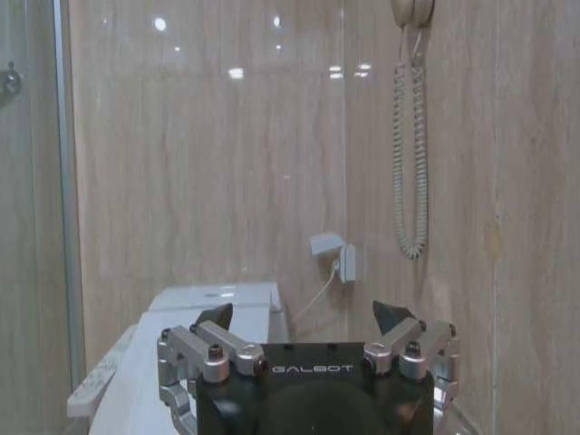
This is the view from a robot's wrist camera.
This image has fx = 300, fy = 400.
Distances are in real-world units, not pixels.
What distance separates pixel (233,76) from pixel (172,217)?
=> 412 mm.
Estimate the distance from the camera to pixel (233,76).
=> 986 mm.
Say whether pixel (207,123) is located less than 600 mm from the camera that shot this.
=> No.
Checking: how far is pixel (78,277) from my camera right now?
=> 985 mm.
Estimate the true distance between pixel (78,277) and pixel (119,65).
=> 556 mm.
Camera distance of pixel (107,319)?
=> 999 mm.
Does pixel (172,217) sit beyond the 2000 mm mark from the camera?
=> No.
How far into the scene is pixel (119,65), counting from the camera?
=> 974 mm.
